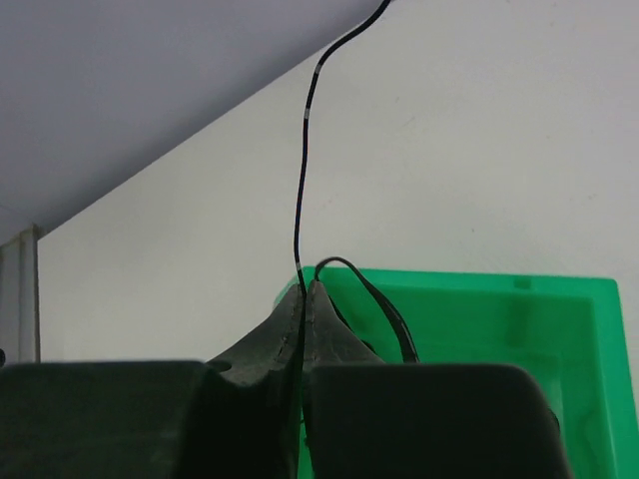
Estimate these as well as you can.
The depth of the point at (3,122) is 0.382 m.
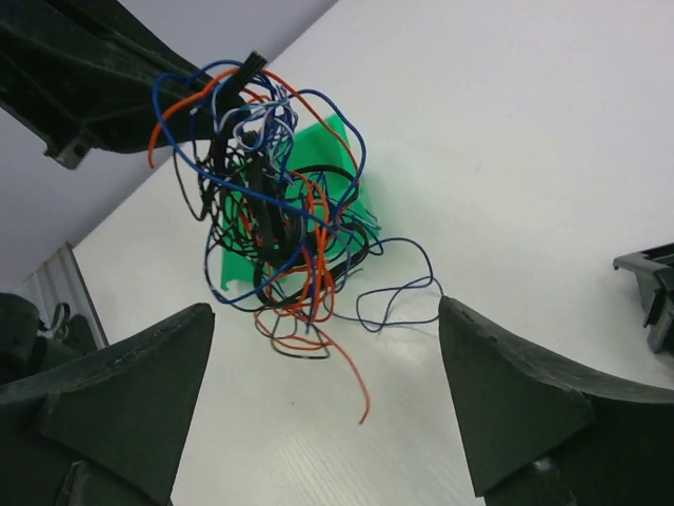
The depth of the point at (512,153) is 0.404 m.
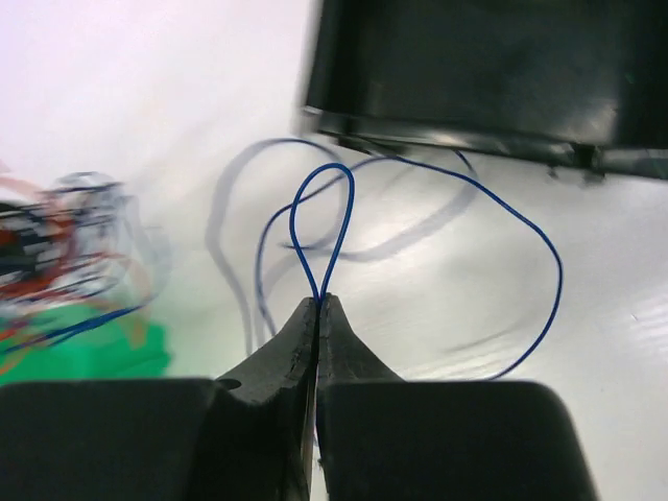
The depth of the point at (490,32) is 0.207 m.
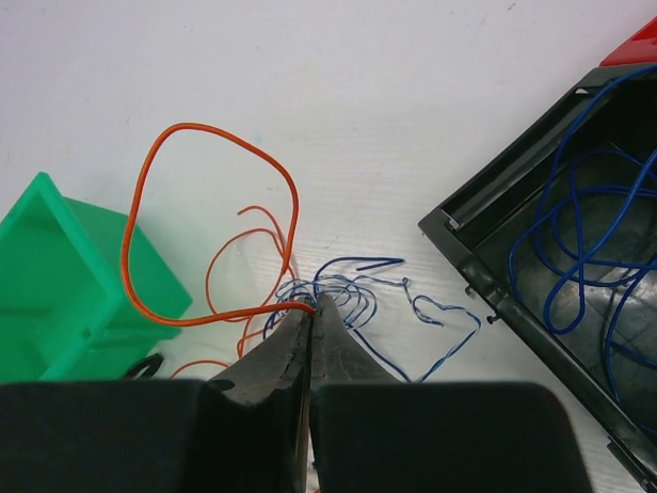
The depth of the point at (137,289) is 0.272 m.
